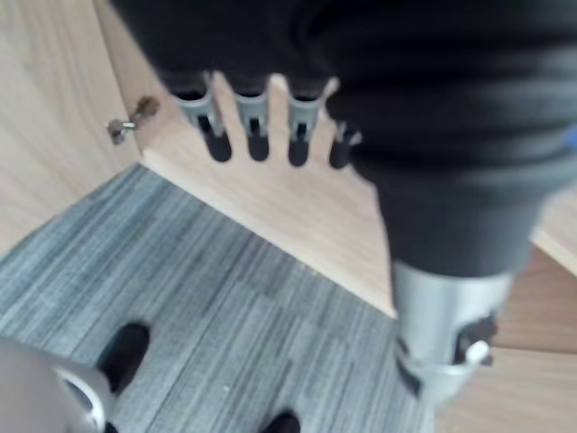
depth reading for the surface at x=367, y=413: 60.7 cm.
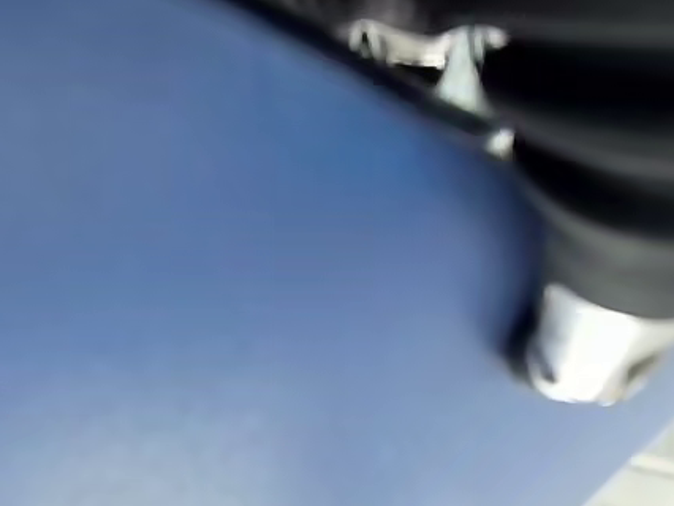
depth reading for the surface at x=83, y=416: 6.3 cm.
